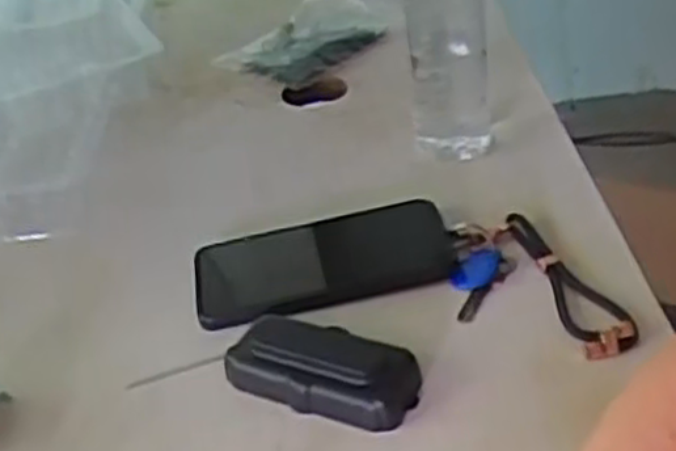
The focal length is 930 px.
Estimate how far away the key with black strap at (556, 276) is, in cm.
56.0
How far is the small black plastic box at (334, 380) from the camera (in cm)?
52.1
